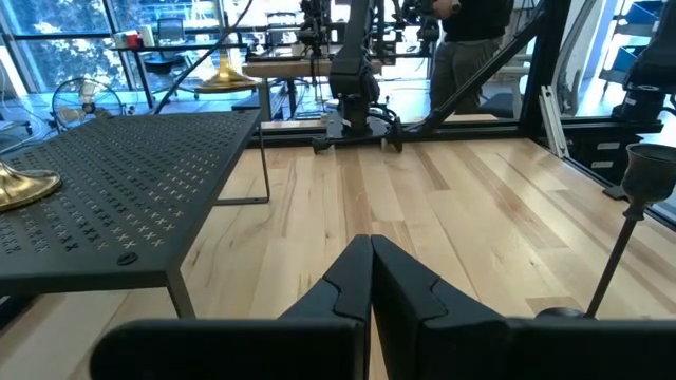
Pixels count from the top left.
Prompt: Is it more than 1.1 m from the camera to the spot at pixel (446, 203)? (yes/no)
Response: No.

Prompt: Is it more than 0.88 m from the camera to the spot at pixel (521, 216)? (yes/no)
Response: No.

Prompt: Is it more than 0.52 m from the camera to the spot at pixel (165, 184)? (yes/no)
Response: No.

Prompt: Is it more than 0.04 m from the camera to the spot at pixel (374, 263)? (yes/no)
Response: Yes.

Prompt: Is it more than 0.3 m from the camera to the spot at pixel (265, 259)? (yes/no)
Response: Yes.

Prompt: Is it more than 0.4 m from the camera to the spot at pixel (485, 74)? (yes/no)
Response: Yes.

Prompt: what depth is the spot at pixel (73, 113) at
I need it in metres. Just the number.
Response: 3.310

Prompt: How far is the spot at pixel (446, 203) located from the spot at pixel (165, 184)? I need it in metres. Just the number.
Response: 0.372

